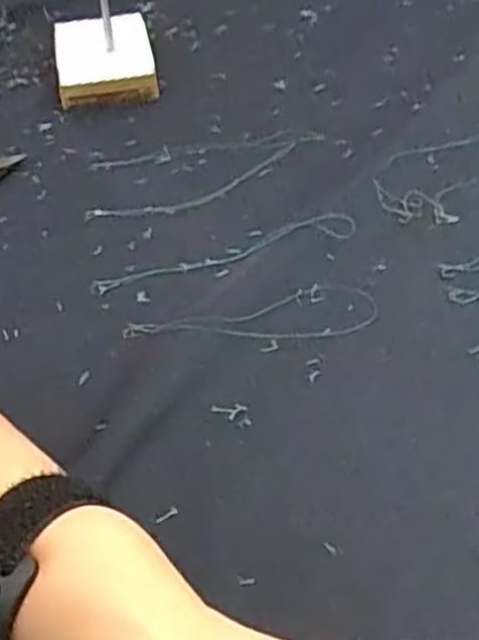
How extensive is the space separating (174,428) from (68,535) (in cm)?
14.6

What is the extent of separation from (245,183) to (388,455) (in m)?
0.22

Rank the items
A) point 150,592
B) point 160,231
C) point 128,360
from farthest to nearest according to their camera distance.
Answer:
1. point 160,231
2. point 128,360
3. point 150,592

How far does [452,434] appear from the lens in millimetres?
361

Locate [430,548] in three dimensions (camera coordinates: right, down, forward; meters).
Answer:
(0.079, 0.094, 0.317)

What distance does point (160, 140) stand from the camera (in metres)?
0.55

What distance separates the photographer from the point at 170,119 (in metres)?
0.57

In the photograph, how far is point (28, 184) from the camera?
1.673ft

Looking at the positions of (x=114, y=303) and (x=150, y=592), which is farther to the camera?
(x=114, y=303)

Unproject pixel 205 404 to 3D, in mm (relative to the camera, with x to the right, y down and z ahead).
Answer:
(-16, 40, 366)

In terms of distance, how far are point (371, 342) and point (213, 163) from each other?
184mm

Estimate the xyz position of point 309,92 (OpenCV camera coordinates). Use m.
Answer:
(0.047, -0.155, 0.586)

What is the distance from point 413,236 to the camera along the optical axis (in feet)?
1.53

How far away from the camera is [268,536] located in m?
0.32

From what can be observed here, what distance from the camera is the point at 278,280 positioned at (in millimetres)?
433

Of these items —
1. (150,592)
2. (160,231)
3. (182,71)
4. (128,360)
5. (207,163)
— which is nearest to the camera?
(150,592)

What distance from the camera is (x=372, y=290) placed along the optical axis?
433 millimetres

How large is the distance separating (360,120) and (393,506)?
30.2 centimetres

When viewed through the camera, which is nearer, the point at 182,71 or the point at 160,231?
the point at 160,231

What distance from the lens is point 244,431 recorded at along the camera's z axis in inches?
14.13

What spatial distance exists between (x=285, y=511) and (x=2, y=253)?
24.2cm

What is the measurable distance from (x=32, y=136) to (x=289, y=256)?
0.22 meters

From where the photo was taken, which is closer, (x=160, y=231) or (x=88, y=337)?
(x=88, y=337)
